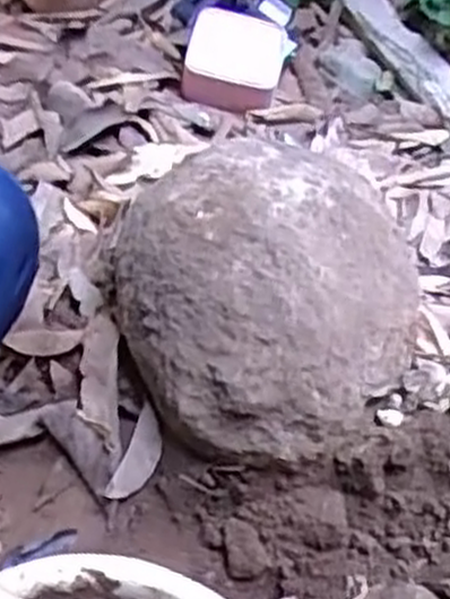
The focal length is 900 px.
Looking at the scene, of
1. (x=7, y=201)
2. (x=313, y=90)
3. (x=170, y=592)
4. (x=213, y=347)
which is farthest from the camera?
(x=313, y=90)

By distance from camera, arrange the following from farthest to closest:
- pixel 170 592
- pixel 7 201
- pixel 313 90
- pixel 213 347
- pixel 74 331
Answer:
1. pixel 313 90
2. pixel 74 331
3. pixel 213 347
4. pixel 170 592
5. pixel 7 201

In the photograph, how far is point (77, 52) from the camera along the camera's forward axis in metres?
1.071

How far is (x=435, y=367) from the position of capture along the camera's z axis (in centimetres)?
81.9

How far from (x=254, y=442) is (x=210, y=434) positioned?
0.114 feet

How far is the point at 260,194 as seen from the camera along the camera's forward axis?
27.76 inches

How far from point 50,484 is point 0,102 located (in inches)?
19.59

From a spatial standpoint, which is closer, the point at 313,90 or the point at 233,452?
the point at 233,452

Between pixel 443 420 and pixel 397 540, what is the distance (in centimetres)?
10.5

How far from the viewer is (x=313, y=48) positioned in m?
1.118

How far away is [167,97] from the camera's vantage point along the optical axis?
103.3 centimetres

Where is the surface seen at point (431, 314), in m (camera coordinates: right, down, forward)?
(0.206, 0.015, 0.884)

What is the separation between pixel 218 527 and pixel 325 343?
0.541 ft

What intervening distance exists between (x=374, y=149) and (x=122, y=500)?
525mm

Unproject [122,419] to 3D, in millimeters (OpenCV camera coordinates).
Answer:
(-85, 100, 757)

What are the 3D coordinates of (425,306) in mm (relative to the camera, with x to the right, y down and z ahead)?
(202, 7, 892)

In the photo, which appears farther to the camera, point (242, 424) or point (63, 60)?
point (63, 60)

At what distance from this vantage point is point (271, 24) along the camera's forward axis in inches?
42.70

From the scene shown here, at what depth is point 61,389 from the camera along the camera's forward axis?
0.778 meters

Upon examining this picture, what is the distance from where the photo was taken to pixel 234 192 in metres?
0.702

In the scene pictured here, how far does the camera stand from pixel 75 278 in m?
0.845

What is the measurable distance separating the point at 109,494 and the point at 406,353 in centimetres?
28.0

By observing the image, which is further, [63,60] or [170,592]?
[63,60]
